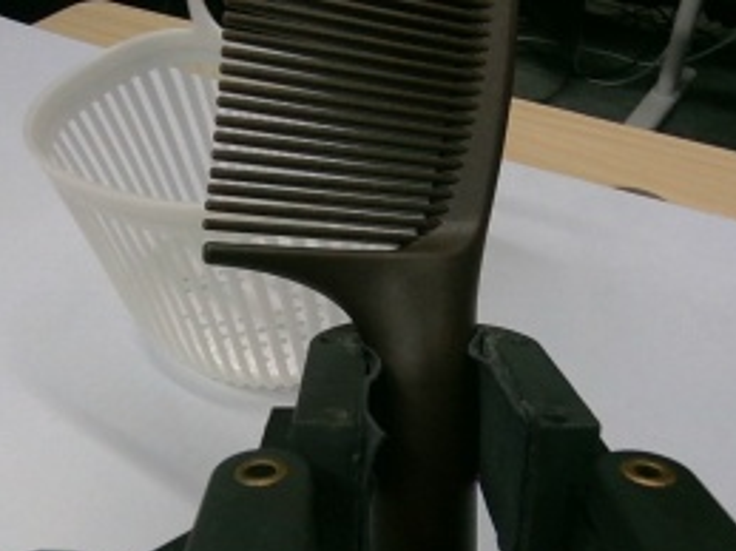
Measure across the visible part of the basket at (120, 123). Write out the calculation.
Actual size ≈ 14.3 cm
Edges: (107, 53), (256, 387)
Apparent size = √((256 − 107)² + (387 − 53)²) = 366 px
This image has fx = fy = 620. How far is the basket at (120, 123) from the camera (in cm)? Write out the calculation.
Depth = focal length × actual size ÷ apparent size = 620 × 14.3 ÷ 366 = 24.2 cm
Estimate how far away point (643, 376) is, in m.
0.233
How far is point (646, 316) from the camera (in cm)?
25.0
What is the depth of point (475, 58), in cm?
8.3
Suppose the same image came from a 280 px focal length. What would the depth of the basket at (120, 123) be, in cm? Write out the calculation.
Depth = focal length × actual size ÷ apparent size = 280 × 14.3 ÷ 366 = 10.9 cm
